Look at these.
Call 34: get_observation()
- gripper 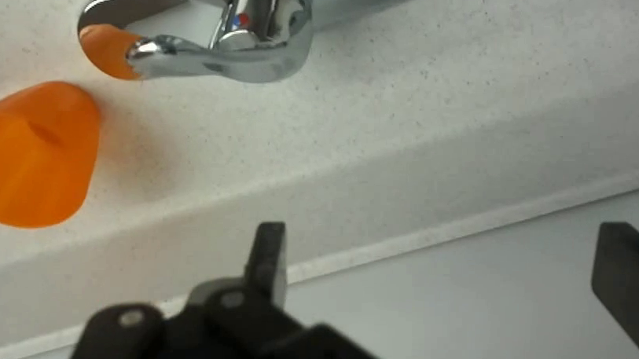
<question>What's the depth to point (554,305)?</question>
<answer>39.7 centimeters</answer>
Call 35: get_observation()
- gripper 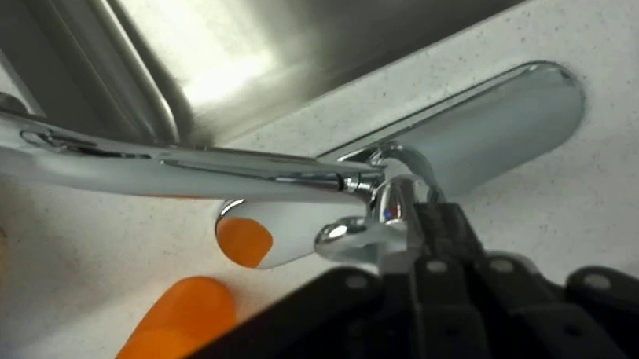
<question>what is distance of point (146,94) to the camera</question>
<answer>48.9 centimeters</answer>
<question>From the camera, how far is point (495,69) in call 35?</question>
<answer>36.1 centimeters</answer>
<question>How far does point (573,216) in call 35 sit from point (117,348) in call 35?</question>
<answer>34.1 centimeters</answer>
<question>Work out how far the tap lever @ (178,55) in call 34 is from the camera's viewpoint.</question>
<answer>20.7 centimeters</answer>
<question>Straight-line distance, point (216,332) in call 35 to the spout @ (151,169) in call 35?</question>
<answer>15.0 centimeters</answer>
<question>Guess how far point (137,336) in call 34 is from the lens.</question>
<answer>10.4 centimeters</answer>
